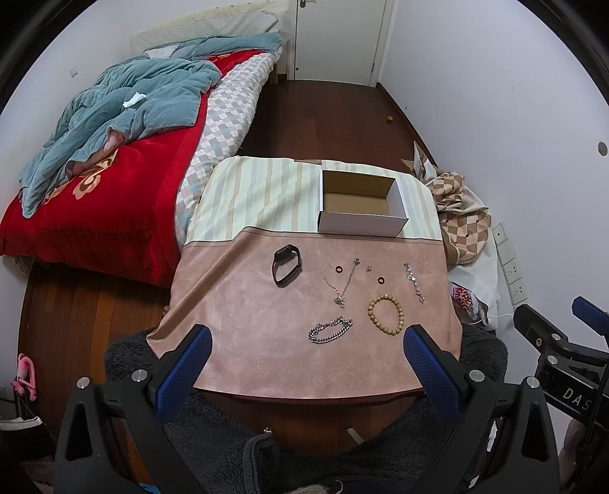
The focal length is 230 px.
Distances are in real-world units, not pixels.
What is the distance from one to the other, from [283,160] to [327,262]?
31.8cm

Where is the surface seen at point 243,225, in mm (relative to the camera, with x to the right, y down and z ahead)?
(-134, -68, 477)

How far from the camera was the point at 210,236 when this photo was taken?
0.46 m

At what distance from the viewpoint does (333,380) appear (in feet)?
1.15

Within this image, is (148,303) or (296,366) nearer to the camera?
(296,366)

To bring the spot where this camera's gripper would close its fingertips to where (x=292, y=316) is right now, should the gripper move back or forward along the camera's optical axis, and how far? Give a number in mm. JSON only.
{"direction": "forward", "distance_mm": 270}

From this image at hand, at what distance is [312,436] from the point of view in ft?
2.08

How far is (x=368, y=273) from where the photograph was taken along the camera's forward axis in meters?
0.45

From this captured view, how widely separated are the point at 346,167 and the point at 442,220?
1.861 feet

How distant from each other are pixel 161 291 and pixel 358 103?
1.99 meters

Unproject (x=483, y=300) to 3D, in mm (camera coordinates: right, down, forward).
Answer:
(653, 157, 669)

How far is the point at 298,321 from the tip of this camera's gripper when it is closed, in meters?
0.28

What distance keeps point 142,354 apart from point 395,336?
0.46m

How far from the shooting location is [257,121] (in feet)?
4.68

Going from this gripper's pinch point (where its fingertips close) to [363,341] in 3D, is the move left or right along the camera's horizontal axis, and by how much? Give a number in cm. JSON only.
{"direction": "right", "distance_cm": 10.1}

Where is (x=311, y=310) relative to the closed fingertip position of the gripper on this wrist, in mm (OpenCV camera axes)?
(8, 59, 277)

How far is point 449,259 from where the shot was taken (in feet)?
2.51

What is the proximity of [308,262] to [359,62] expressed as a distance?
235.2 centimetres

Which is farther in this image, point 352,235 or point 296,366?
point 352,235

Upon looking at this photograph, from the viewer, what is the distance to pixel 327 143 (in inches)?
52.37

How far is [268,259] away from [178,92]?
695mm

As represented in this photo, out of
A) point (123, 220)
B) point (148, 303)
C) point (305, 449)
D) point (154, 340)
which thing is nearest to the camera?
point (154, 340)

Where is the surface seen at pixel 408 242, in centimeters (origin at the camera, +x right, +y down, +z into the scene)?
(22.7, -3.5, 48.7)

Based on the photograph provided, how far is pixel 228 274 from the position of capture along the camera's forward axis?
425 mm

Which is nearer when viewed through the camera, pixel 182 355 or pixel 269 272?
pixel 182 355

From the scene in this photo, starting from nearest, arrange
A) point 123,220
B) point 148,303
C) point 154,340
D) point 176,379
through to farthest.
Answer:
1. point 176,379
2. point 154,340
3. point 123,220
4. point 148,303

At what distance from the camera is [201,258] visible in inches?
17.12
